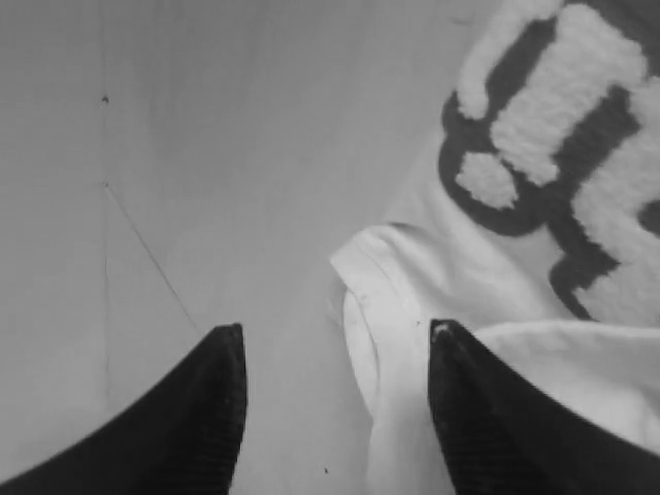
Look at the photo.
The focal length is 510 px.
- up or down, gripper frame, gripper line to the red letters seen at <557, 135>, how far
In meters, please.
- Should be 0.047 m up.
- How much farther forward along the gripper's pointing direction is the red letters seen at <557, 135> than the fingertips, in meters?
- Roughly 0.031 m ahead of the tips.
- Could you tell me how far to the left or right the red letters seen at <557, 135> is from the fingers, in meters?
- It comes to 0.057 m right.
